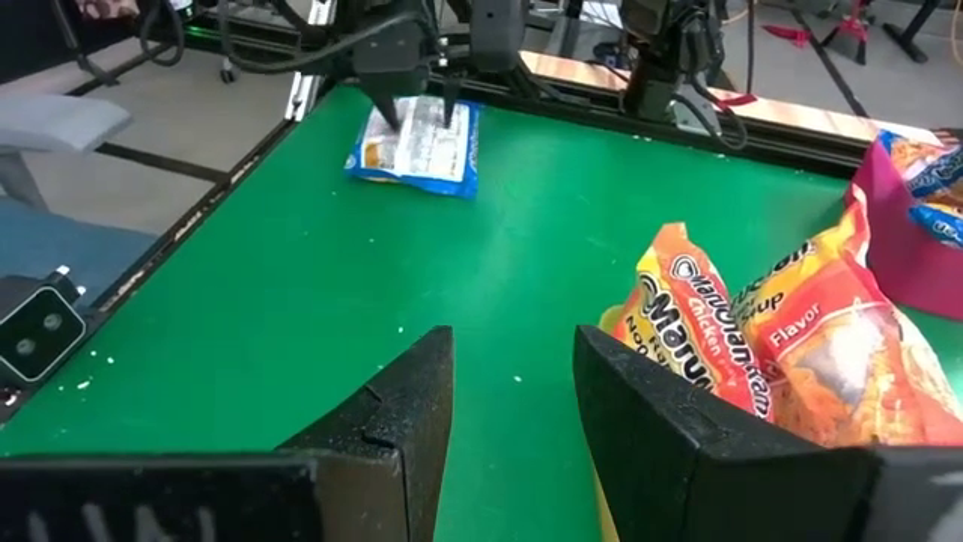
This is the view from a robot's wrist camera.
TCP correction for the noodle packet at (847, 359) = Right by 12.0 cm, then down by 3.5 cm
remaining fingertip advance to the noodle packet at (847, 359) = 5.3 cm
